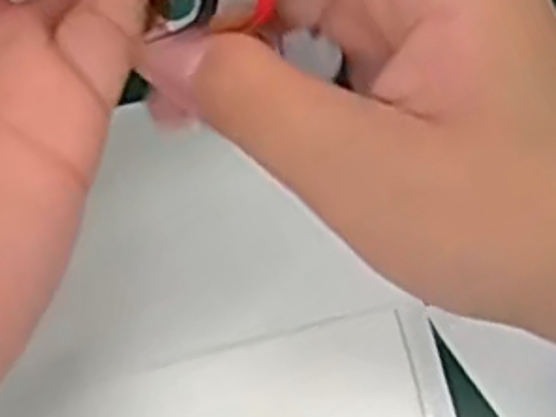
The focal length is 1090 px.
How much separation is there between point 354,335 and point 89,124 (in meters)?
0.137

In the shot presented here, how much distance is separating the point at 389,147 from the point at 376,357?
0.398 ft

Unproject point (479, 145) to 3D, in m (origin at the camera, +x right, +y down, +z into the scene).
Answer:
(0.043, -0.013, 0.230)

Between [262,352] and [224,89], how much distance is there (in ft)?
0.405

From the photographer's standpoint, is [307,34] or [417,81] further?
[307,34]

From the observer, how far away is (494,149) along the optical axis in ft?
0.759

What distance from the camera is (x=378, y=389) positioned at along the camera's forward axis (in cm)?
33.9

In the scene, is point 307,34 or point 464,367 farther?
point 464,367

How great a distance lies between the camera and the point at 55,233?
22.7cm

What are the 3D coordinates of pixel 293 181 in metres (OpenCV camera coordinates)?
(0.004, -0.006, 0.240)

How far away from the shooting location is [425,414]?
1.105 ft

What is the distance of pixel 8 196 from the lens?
0.217 metres

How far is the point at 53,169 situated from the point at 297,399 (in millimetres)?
143

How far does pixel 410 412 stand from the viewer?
337mm

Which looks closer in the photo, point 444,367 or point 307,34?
point 307,34

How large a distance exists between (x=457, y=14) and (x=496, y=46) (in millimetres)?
11

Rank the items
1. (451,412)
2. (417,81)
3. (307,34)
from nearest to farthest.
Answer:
(417,81) → (307,34) → (451,412)

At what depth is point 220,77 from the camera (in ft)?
0.793

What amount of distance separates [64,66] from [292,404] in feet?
0.493

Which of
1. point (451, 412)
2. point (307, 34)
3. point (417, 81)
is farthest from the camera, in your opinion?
point (451, 412)

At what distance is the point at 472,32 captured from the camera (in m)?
0.228

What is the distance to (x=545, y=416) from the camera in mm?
339

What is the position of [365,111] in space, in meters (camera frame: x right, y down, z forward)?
(0.019, -0.021, 0.238)
